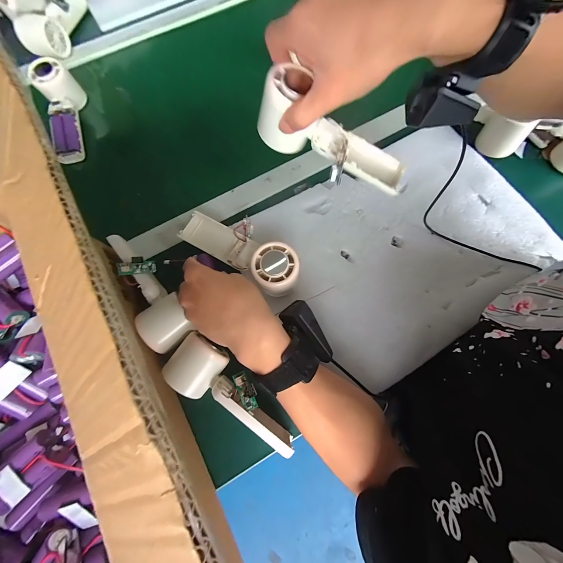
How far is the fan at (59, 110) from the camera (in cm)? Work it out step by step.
Opposite edges: (44, 57), (82, 162)
Physical size ≈ 18.6 cm
Size in pixels = √((82 - 44)² + (162 - 57)²) = 112 px
Focal length ≈ 250 px
Depth = focal length × physical size / size in pixels = 250 × 18.6 / 112 = 41.5 cm
